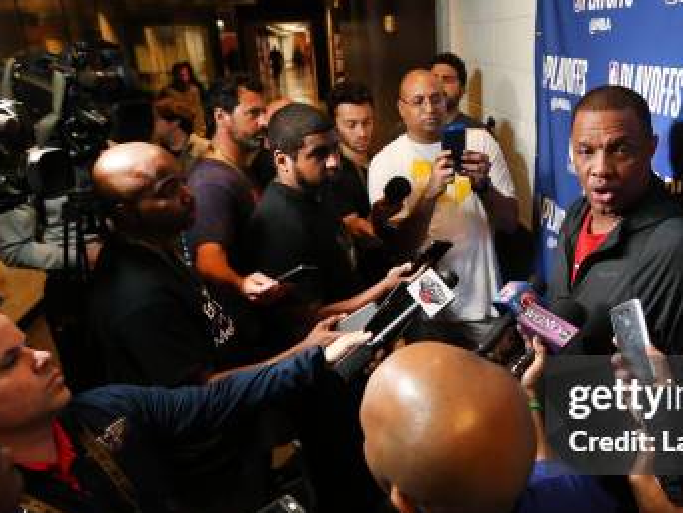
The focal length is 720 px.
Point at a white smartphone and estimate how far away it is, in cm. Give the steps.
Position in the image: (633, 337)
Endpoints: (623, 303), (645, 381)
Size in pixels = √((645 − 623)² + (381 − 303)²) = 81 px
True size ≈ 12.9 cm
Depth = focal length × true size ÷ size in pixels = 720 × 12.9 ÷ 81 = 114.7 cm
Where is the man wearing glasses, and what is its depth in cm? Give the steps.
Position in the image: (447, 201)
Endpoints: (413, 71), (479, 337)
Size in pixels = √((479 − 413)² + (337 − 71)²) = 274 px
True size ≈ 81.4 cm
Depth = focal length × true size ÷ size in pixels = 720 × 81.4 ÷ 274 = 213.9 cm
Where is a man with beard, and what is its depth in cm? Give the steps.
Position in the image: (307, 227)
Endpoints: (289, 105), (323, 317)
Size in pixels = √((323 − 289)² + (317 − 105)²) = 215 px
True size ≈ 52.9 cm
Depth = focal length × true size ÷ size in pixels = 720 × 52.9 ÷ 215 = 177.2 cm
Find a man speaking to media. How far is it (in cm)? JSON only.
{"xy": [637, 239], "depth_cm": 137.5}
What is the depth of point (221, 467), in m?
1.408
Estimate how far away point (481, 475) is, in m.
0.808
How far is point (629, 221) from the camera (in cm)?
139.0
